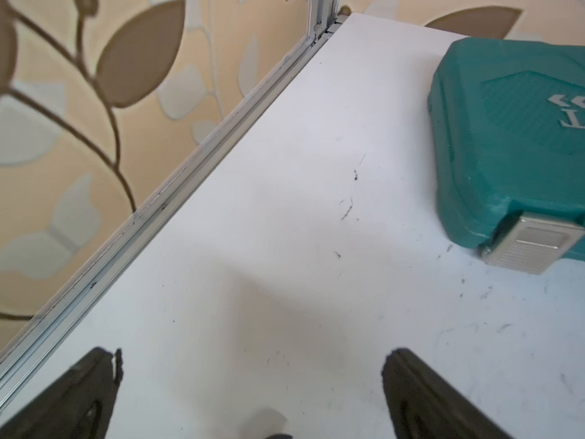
the green tool case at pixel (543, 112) in-plane gripper correction - right 210 millimetres, up 50 millimetres
fingertip approach offset of the green tool case - 145 millimetres
